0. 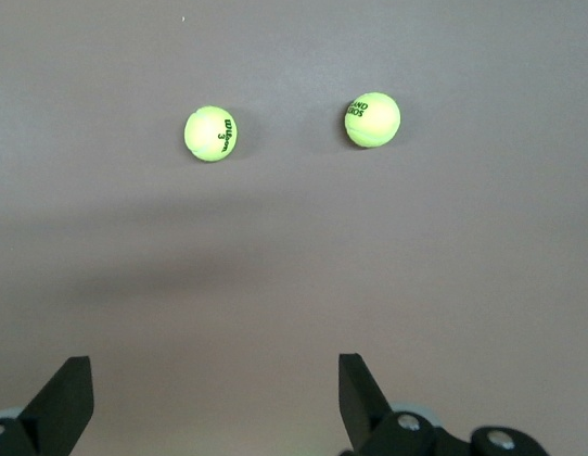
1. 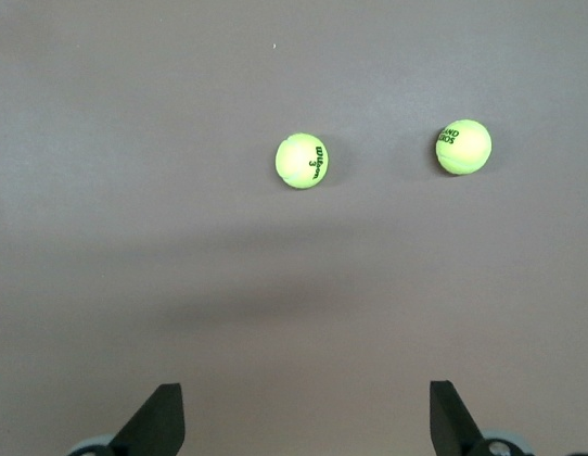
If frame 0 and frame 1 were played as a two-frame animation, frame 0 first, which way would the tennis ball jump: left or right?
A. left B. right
B
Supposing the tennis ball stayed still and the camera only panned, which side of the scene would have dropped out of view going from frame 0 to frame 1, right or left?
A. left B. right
B
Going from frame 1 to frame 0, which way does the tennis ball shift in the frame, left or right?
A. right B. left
B
